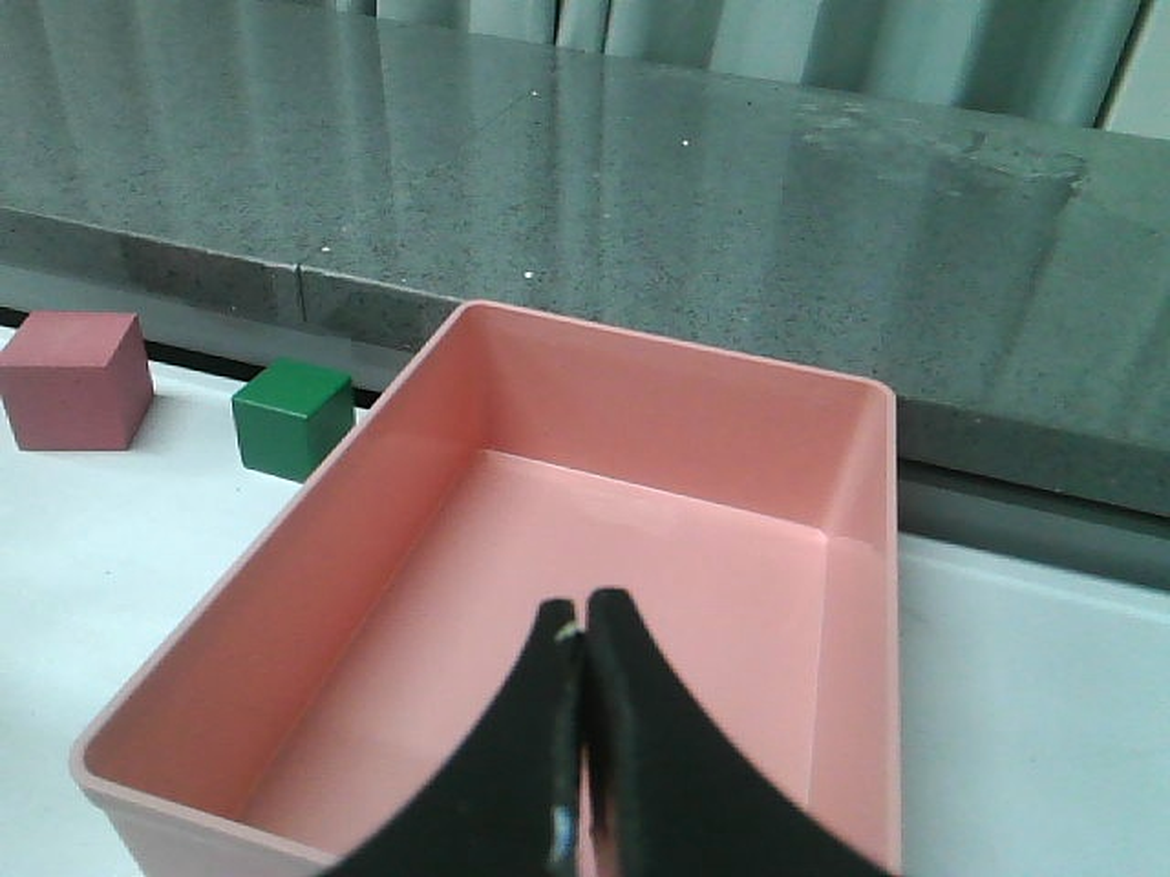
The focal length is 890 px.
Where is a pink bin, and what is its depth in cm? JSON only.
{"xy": [545, 455], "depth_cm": 53.4}
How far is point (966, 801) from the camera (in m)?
0.384
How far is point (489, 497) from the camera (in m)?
0.507
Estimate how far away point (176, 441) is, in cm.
53.9
